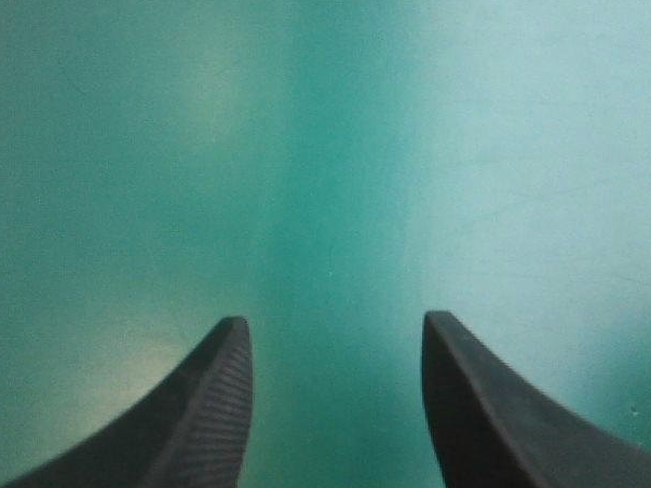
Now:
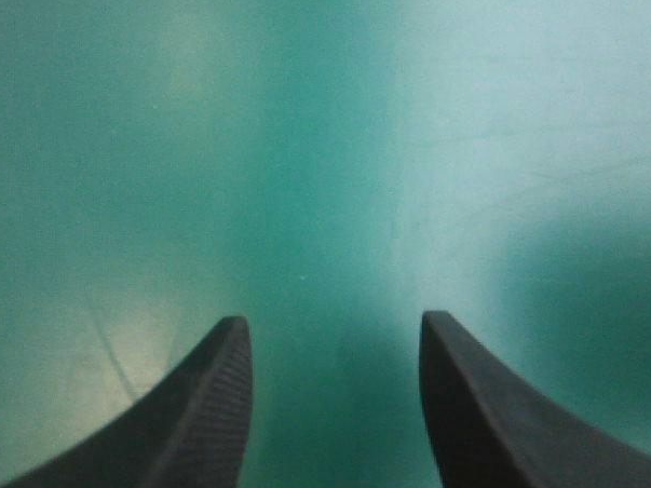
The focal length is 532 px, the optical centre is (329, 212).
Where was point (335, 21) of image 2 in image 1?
[354, 68]
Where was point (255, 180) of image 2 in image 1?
[286, 195]
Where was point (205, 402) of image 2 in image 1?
on the gripper
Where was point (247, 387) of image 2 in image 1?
on the gripper
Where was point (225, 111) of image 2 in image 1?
[262, 139]
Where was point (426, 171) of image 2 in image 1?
[428, 190]
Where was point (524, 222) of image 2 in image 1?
[508, 233]
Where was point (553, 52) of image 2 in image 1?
[533, 96]
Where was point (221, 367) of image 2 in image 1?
on the gripper
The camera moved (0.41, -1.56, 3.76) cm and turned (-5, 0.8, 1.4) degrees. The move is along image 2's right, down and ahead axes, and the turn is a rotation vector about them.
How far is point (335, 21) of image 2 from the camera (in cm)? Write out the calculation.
In image 1: (354, 68)
Lens distortion: small
Corrected for the turn = (354, 68) rotated by (5, -0.8, -1.4) degrees = (343, 16)
Shift in x = 343 - 335 = 8 px, too small to triangulate
Depth ≈ 19.9 cm
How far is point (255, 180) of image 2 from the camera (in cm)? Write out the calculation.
In image 1: (286, 195)
Lens distortion: small
Corrected for the turn = (286, 195) rotated by (5, -0.8, -1.4) degrees = (277, 149)
Shift in y = 149 - 180 = -31 px
Pixels from centre = 149 - 212 = -63 px
Depth = (focal length · move down - pixels from centre · move ahead) / shift = (532 · (-1.56) - (-63) · 3.76) / (-31) = (-829.92 - (-236.88)) / (-31) = -593.04 / (-31) = 19.1 cm
